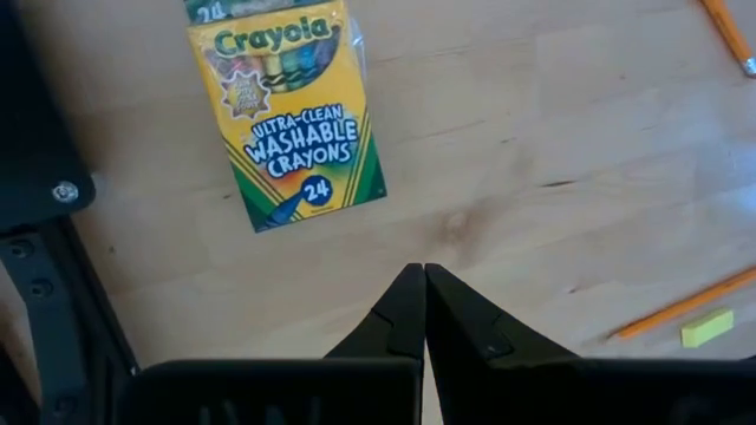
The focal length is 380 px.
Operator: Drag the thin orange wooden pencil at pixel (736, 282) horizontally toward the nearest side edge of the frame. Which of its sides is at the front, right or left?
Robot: Right.
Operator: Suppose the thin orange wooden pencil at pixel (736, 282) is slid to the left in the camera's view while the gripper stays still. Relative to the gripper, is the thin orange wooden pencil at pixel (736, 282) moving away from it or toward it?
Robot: Toward it.
